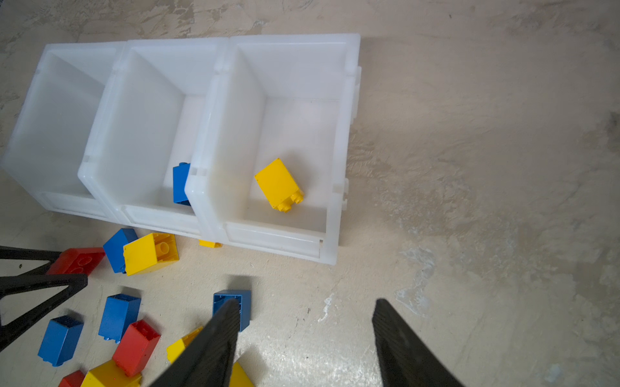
In order to be centred horizontally, the blue brick at (179, 171) would have to be shifted to the right.
For the blue brick at (179, 171) to get to the dark blue lego at (61, 337), it must be dragged across the image to the left.
To sit at the horizontal centre of the frame, the yellow brick at (149, 253) should move right.
In image terms, the vertical direction the dark blue lego at (61, 337) must move to reach the yellow brick at (149, 253) is up.
